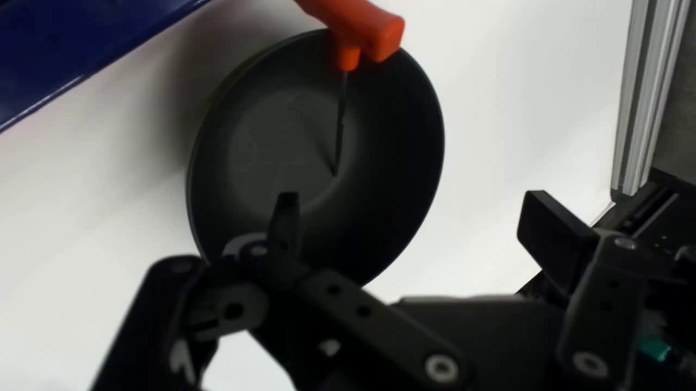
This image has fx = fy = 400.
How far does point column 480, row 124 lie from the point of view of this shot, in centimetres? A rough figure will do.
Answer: 34 cm
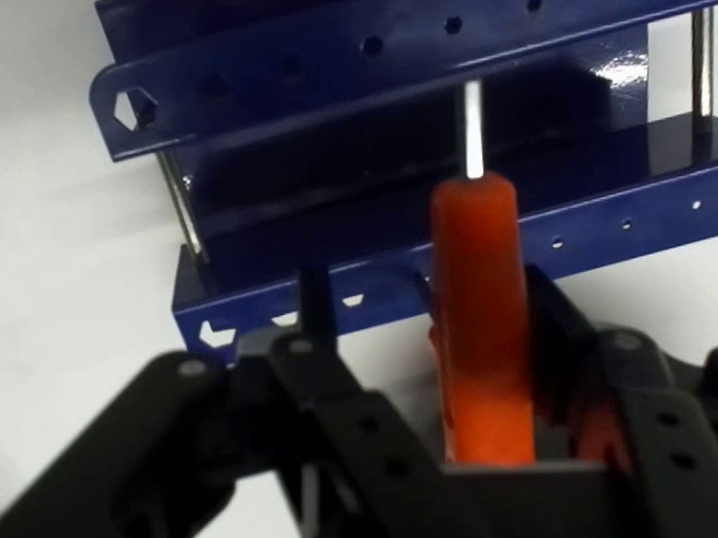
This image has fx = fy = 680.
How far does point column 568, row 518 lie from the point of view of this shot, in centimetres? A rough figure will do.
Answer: 9 cm
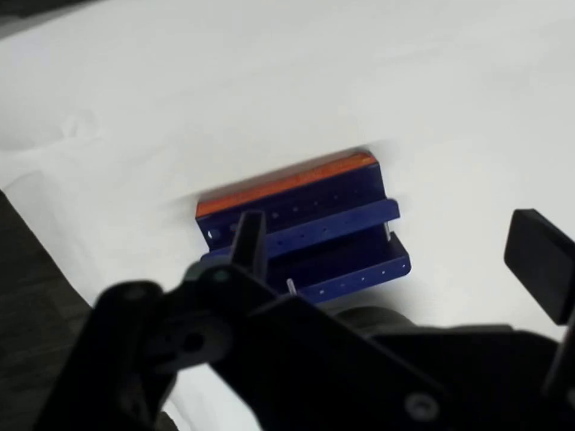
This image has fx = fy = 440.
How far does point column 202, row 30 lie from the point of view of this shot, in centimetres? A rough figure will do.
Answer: 40 cm
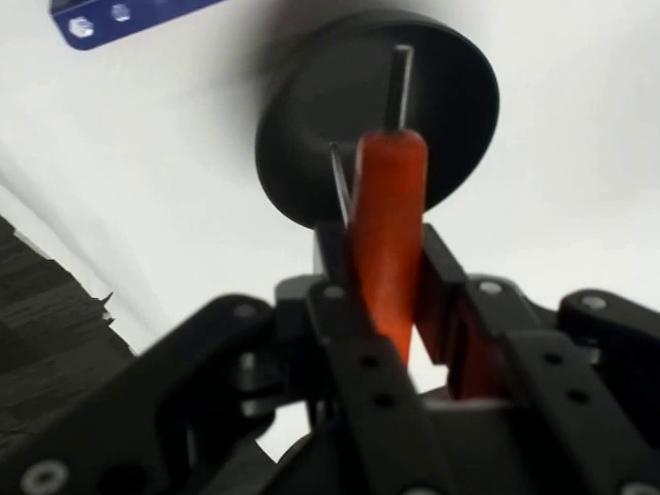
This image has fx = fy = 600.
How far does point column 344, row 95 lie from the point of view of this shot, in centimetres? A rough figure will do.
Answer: 41 cm
